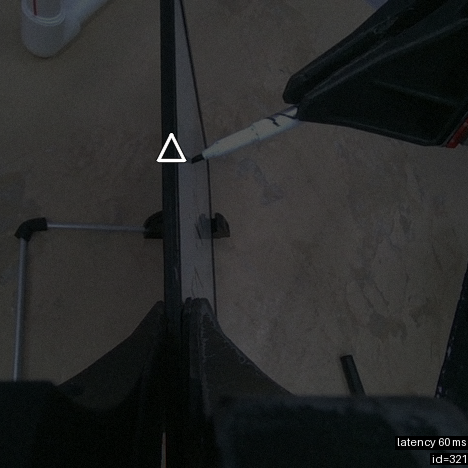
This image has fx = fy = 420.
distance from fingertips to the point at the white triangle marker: 55mm
